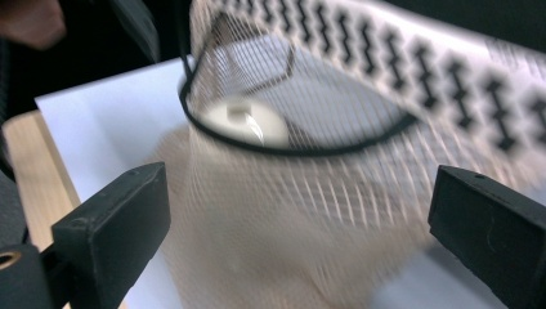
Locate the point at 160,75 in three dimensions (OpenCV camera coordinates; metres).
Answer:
(-0.188, -0.135, 0.469)

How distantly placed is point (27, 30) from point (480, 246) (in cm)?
26.8

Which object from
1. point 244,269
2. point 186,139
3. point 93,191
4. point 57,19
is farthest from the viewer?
point 186,139

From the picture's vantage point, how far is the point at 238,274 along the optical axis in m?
0.250

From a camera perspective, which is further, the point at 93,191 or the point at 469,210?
the point at 93,191

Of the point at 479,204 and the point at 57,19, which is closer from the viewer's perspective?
the point at 479,204

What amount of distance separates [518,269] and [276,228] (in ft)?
0.735

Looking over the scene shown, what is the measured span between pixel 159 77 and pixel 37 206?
25.6 centimetres

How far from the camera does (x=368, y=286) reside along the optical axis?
24.8cm

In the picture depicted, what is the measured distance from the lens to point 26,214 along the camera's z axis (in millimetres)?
292

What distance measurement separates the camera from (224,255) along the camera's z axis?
0.261 metres

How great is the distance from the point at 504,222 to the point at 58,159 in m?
0.421

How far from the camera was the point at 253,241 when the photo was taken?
272 mm

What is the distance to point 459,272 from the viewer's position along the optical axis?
0.863 ft

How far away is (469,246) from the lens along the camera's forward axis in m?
0.075

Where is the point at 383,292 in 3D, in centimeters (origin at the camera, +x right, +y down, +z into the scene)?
(9.9, 12.2, 24.7)

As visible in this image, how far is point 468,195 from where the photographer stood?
7.4cm
